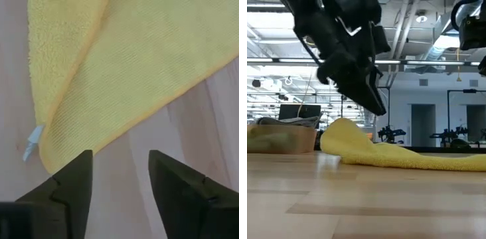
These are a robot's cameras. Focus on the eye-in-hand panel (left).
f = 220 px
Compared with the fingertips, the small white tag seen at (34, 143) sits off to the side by 68 mm to the left.
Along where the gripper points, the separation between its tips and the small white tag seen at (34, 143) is 70 mm.
